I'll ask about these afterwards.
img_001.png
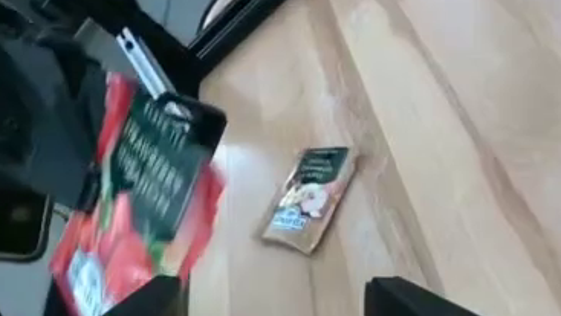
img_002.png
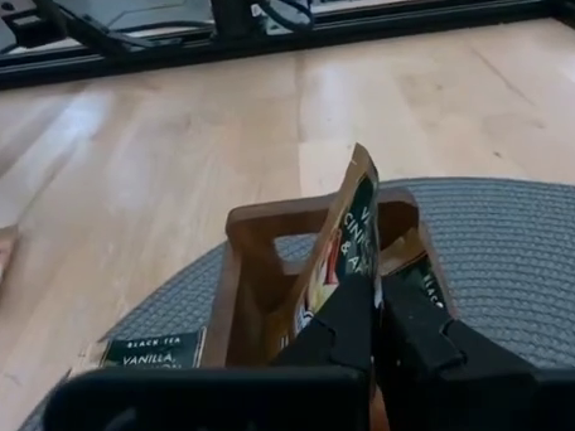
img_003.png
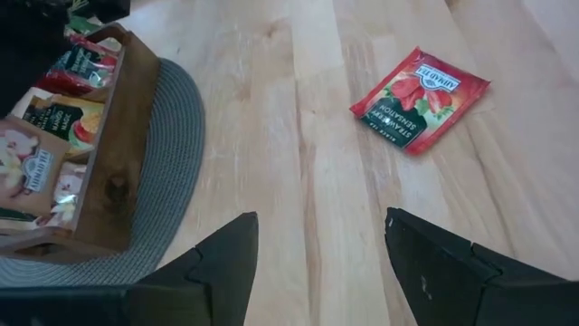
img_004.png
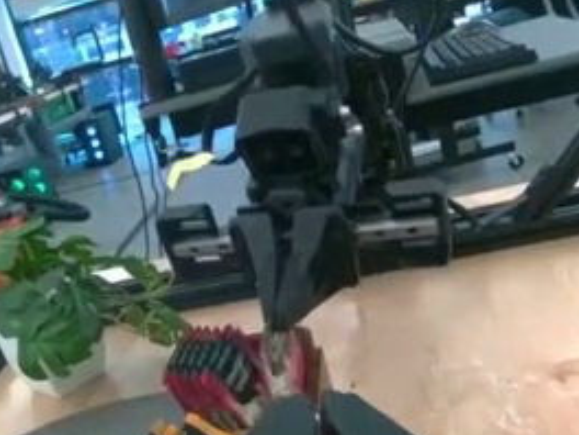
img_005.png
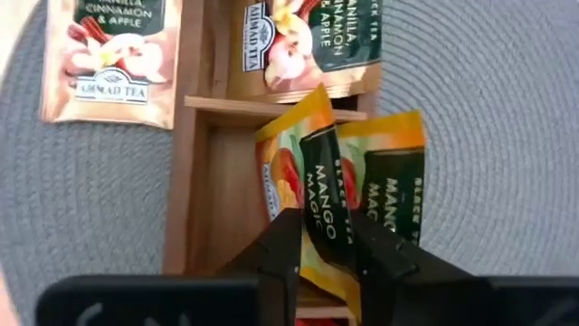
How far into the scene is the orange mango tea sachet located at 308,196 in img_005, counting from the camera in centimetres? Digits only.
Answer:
9.7
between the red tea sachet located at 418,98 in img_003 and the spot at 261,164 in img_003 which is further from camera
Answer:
spot at 261,164 in img_003
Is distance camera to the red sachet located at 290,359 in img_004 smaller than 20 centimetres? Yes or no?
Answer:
No.
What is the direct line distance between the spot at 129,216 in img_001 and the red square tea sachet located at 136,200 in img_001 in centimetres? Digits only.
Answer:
0.5
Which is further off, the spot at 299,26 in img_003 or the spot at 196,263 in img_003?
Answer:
spot at 299,26 in img_003
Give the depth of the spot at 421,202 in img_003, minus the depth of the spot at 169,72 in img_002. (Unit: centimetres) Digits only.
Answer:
-28.6
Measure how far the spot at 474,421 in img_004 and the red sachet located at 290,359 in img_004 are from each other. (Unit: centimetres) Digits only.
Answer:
11.6
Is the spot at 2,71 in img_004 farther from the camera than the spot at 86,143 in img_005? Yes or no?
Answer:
Yes.
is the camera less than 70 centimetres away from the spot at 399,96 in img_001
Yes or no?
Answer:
Yes.
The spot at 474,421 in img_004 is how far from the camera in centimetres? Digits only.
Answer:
41.9
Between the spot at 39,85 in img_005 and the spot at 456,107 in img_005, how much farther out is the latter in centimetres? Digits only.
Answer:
2.6
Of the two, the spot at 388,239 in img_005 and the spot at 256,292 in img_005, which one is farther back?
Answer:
spot at 388,239 in img_005
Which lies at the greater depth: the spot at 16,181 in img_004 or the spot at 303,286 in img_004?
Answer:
spot at 16,181 in img_004
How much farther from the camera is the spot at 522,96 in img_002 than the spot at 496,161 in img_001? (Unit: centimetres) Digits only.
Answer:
5.8
